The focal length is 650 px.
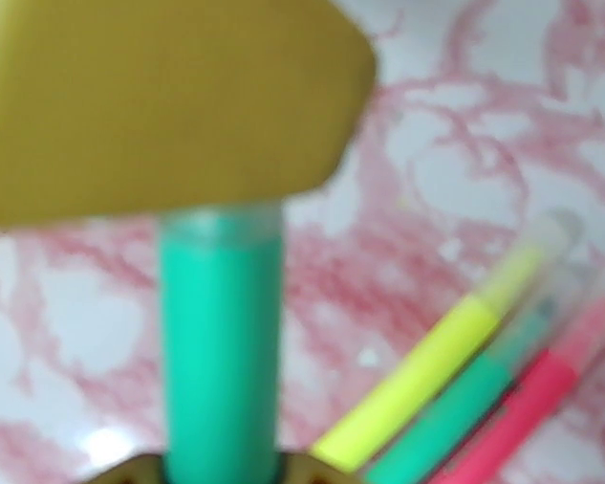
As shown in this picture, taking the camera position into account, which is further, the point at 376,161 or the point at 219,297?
the point at 376,161

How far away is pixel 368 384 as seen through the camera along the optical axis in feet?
0.686

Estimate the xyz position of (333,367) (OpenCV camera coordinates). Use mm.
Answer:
(11, 42, 214)

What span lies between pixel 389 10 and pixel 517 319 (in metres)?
0.133

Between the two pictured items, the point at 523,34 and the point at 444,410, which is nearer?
the point at 444,410

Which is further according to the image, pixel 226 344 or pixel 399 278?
pixel 399 278

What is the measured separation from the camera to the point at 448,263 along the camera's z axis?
212mm

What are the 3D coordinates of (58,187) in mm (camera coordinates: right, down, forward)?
(-18, -4, 44)

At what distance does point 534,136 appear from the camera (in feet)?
0.699

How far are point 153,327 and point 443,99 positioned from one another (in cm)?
13.8

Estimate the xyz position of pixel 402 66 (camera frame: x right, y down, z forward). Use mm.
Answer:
(39, -66, 236)

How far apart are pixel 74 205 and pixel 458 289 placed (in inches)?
6.99

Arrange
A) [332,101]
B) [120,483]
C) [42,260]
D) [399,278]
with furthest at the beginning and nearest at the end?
[42,260], [399,278], [120,483], [332,101]

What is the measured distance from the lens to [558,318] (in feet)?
0.613

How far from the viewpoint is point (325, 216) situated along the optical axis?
0.753 ft

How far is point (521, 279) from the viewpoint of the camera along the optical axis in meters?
0.193

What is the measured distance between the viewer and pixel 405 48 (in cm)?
23.8

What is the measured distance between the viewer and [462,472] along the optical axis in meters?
0.179

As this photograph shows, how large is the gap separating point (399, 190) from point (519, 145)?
0.046 meters

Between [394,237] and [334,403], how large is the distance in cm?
6.0

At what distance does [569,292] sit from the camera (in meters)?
0.188

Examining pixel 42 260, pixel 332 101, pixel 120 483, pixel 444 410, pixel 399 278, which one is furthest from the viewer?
pixel 42 260

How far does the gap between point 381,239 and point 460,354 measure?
5.1cm
